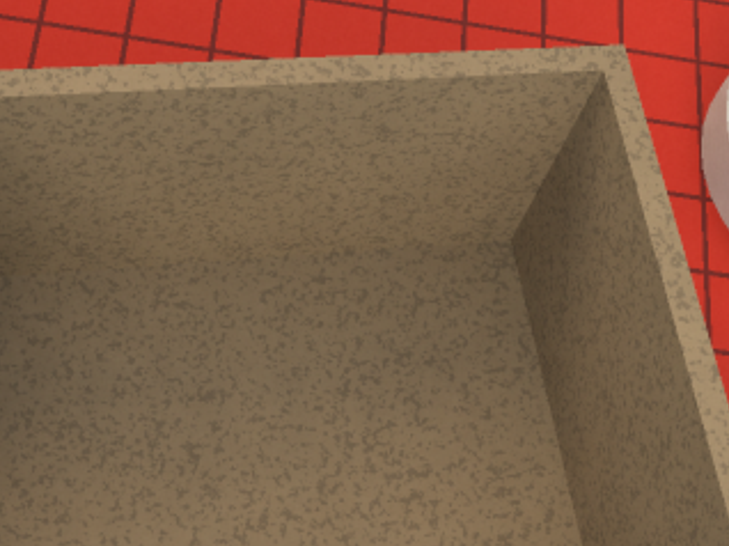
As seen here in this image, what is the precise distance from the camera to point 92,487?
48.5cm

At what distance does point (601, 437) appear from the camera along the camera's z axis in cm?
48.1

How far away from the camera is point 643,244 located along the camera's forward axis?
1.434ft

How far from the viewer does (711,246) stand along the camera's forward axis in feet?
1.899

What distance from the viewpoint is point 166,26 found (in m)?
0.583

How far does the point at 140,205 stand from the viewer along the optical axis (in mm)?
486

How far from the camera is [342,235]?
53.2 centimetres

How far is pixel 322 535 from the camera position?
0.491 meters

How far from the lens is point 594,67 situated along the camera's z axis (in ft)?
1.502
